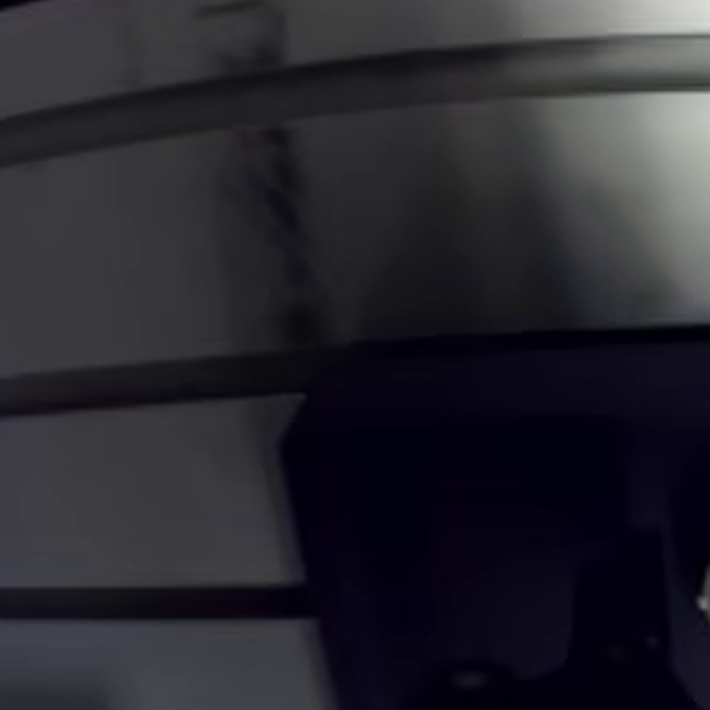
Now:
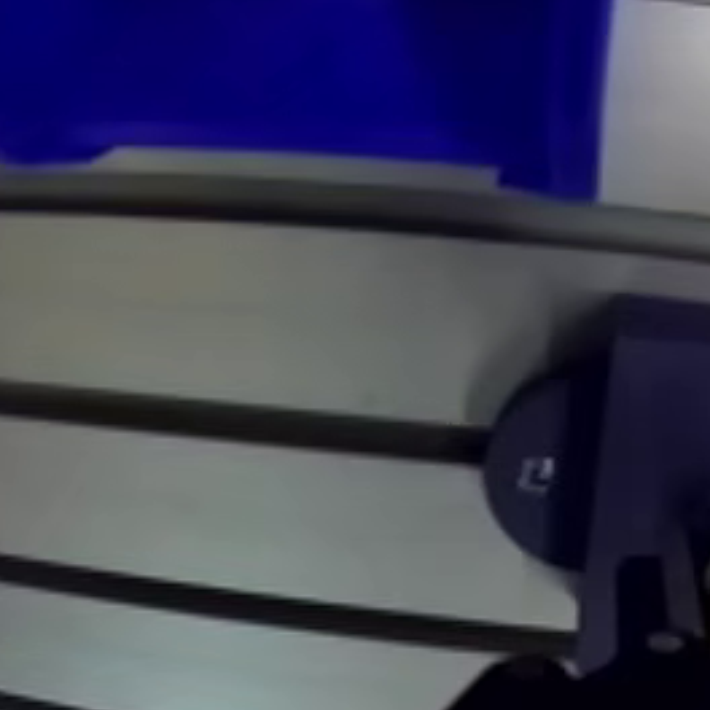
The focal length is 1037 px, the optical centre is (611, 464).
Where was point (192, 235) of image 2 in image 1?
out of view
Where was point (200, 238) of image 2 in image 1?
out of view
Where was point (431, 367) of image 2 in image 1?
out of view
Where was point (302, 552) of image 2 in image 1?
out of view
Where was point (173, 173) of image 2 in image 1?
out of view
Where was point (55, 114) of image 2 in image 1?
out of view
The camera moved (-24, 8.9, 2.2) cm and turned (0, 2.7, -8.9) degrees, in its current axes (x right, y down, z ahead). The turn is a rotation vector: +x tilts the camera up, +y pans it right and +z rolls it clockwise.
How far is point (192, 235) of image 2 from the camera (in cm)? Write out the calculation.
In image 1: out of view, so can't triangulate
Depth ~ 19.4 cm
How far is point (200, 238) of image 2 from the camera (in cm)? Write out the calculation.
In image 1: out of view, so can't triangulate
Depth ~ 19.5 cm
